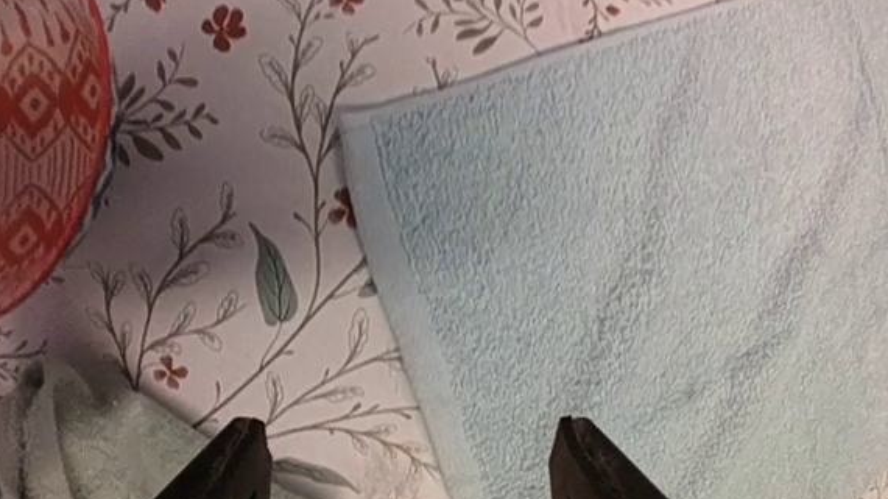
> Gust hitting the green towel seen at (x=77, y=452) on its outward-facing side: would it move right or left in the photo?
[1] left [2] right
2
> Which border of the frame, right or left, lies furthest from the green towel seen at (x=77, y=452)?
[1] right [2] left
1
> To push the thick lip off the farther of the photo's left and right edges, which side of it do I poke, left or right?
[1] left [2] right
1
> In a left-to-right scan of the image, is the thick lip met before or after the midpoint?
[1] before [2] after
1
